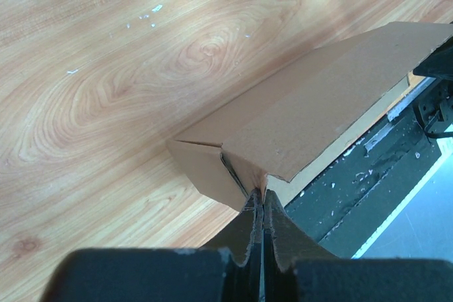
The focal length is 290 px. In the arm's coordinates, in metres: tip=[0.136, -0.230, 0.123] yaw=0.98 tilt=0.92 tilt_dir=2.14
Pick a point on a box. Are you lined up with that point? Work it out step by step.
Box: pixel (267, 141)
Where the gripper would land if it went straight down: (243, 187)
Error right in the picture: about 0.004 m
Error up in the picture: about 0.028 m
Picture right, in the arm's axes = (cos(yaw), sin(yaw)) = (cos(0.98), sin(0.98)) = (0.557, 0.830)
Picture up, in the arm's axes = (-sin(yaw), cos(yaw)) = (-0.830, 0.557)
Move = error right * picture right + error up * picture up = 0.004 * (0.557, 0.830) + 0.028 * (-0.830, 0.557) = (-0.021, 0.019) m
New position = tip + move = (0.136, -0.230) + (-0.021, 0.019) = (0.115, -0.211) m
Distance to move = sqrt((-0.021)^2 + 0.019^2) = 0.028 m
Lined up (within 0.02 m)? 0.028 >= 0.02, so no
